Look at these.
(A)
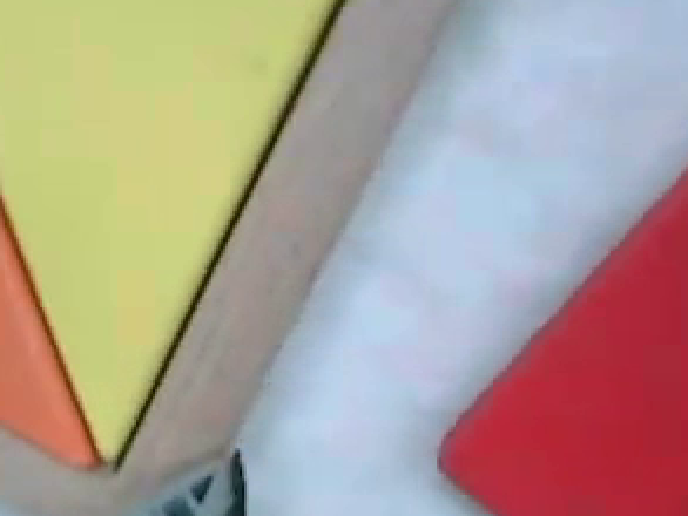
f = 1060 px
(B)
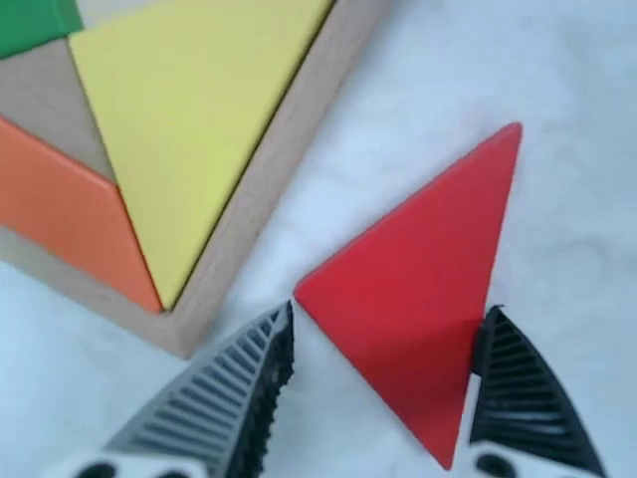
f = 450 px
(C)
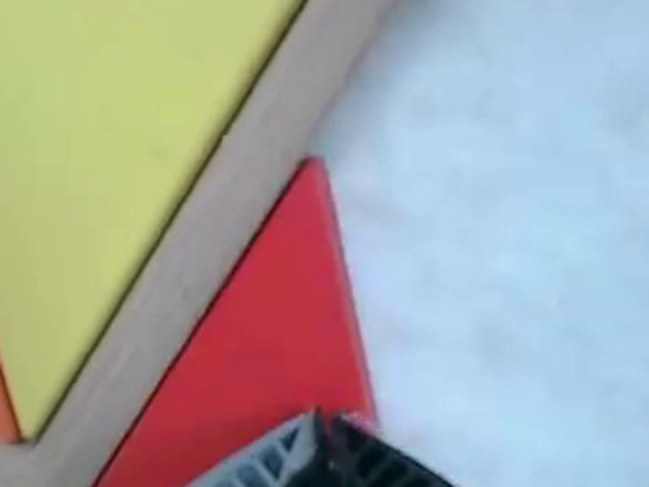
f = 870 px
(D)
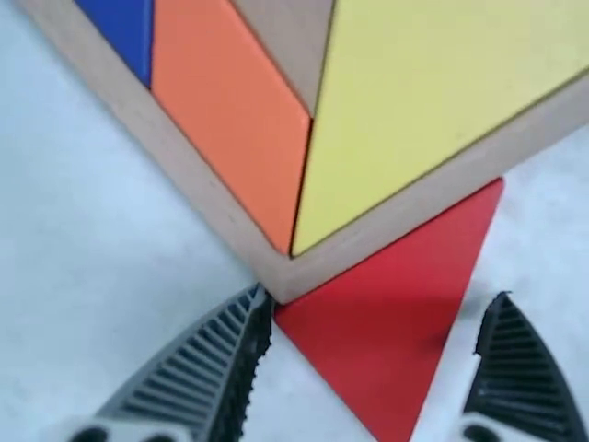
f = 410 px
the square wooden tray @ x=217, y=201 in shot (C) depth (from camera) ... 12 centimeters.
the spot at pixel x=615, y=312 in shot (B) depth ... 12 centimeters.
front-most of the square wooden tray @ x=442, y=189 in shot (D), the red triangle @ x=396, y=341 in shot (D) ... The square wooden tray.
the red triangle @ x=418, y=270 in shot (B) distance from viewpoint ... 12 centimeters.
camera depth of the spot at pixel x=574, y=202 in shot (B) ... 11 centimeters.
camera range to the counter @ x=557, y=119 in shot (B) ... 11 centimeters.
